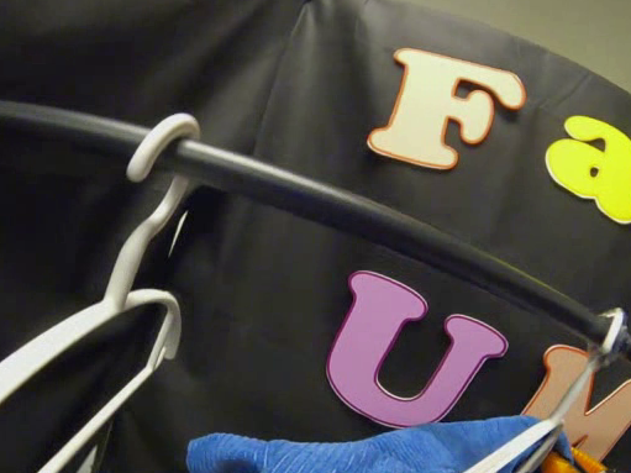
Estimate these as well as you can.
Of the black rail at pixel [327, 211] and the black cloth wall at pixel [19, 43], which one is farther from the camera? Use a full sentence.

Between the black cloth wall at pixel [19, 43] and the black rail at pixel [327, 211], the one lying at greater depth is the black cloth wall.

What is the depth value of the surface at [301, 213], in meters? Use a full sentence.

The distance between the lens and the surface at [301, 213] is 0.143m.

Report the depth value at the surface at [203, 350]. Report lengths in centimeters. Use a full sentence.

The camera sees the surface at [203, 350] at a depth of 72.2cm.

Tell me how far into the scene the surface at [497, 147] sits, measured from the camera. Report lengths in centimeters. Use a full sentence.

The surface at [497, 147] is at a depth of 66.2cm.

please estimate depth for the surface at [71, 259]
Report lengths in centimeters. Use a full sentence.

Relative to the camera, the surface at [71, 259] sits at a depth of 49.7cm.

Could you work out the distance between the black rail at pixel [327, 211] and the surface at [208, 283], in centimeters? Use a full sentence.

The 3D distance between the black rail at pixel [327, 211] and the surface at [208, 283] comes to 63.3cm.

